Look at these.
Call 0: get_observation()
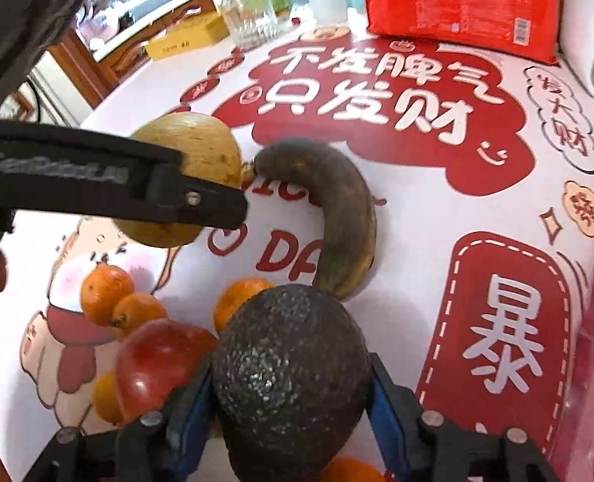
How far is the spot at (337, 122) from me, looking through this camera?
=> around 25.7 cm
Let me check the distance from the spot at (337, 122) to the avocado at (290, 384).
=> around 23.5 cm
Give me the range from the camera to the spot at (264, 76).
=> around 33.6 cm
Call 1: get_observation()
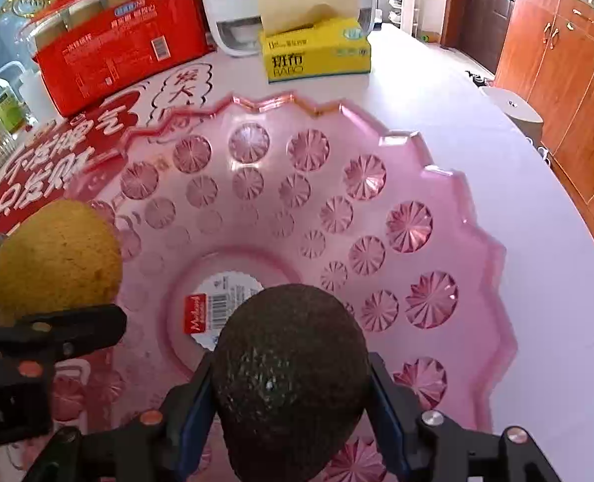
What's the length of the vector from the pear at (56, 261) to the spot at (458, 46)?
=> around 342.2 cm
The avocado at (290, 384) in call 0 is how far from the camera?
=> around 7.8 cm
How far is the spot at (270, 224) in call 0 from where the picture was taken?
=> around 21.1 cm
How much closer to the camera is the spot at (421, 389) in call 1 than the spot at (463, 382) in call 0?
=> 2.3 cm
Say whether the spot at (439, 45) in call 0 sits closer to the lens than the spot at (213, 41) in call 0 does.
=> yes
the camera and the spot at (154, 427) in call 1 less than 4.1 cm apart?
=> no
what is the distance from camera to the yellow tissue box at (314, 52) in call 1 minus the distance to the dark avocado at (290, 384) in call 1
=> around 23.6 cm
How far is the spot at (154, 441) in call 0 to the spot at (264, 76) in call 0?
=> around 37.7 cm
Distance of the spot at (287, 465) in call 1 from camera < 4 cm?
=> no
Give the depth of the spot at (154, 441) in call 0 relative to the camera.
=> around 6.0 cm
